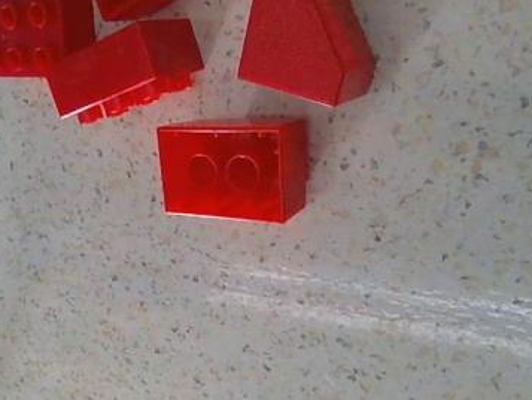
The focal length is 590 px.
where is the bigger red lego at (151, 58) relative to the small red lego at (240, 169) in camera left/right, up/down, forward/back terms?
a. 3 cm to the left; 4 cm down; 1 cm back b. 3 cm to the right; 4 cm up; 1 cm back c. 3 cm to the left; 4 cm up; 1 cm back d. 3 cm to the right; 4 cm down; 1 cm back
c
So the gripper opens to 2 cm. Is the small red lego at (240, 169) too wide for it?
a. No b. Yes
b
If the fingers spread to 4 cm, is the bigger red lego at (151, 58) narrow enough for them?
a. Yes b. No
a
